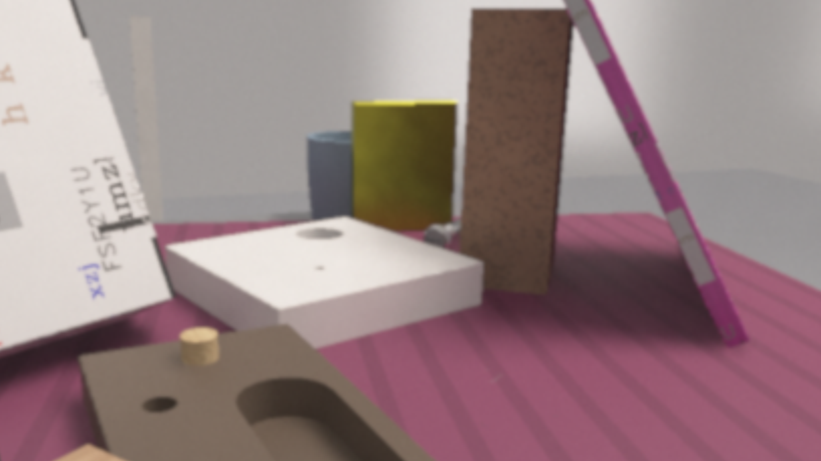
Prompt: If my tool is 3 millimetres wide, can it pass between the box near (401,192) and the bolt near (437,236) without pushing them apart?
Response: yep

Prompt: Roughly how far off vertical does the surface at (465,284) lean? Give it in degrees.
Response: about 0 degrees

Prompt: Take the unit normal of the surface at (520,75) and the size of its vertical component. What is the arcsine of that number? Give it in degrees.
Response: about 0 degrees

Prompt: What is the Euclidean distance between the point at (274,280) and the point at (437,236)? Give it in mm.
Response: about 148 millimetres

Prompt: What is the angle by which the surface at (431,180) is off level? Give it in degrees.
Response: about 90 degrees

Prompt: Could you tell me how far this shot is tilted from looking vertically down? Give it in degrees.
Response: about 76 degrees

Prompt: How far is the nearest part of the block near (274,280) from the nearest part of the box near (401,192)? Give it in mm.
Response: about 43 millimetres

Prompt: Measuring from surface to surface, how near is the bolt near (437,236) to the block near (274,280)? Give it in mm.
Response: about 40 millimetres

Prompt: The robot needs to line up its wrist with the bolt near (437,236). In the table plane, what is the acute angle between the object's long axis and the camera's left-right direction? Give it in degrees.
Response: about 66 degrees

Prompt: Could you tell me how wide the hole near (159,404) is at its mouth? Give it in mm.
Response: about 11 millimetres

